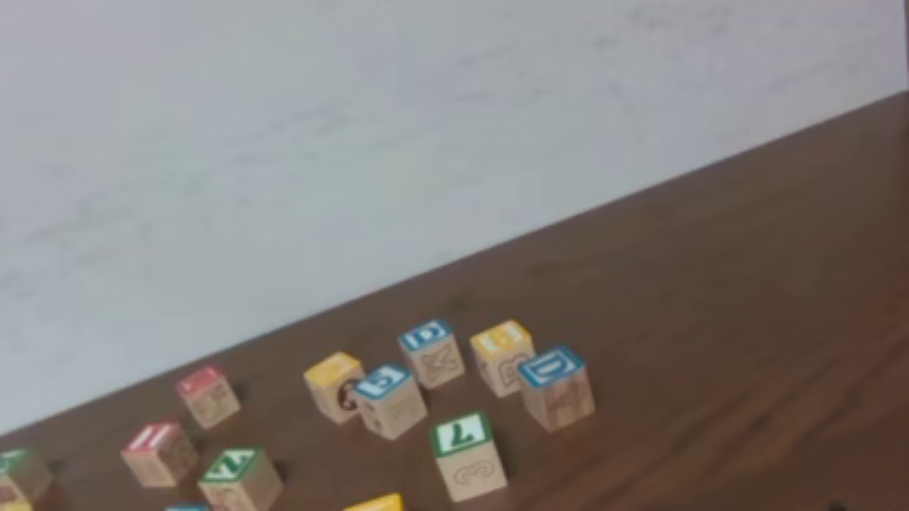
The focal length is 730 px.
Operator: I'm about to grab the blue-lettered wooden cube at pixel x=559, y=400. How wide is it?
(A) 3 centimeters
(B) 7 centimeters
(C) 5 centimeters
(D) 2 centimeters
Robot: A
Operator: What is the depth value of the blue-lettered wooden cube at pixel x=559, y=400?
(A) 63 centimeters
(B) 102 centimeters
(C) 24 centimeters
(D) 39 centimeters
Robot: D
